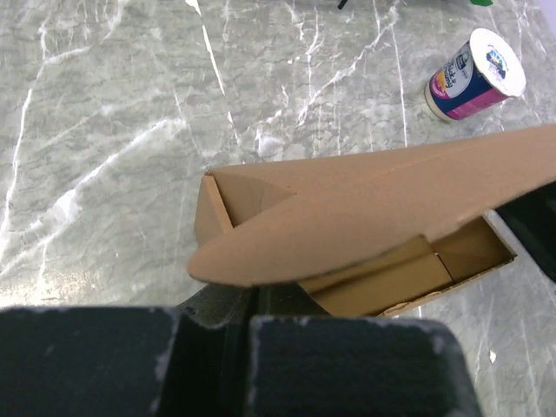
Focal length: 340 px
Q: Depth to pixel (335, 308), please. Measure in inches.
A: 8.6 inches
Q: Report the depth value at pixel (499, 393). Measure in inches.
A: 10.9 inches
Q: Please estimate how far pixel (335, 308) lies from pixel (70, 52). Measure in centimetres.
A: 23.7 centimetres
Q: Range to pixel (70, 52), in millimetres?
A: 217 millimetres
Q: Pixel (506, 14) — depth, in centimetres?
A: 49.6 centimetres
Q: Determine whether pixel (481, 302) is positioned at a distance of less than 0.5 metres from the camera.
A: yes
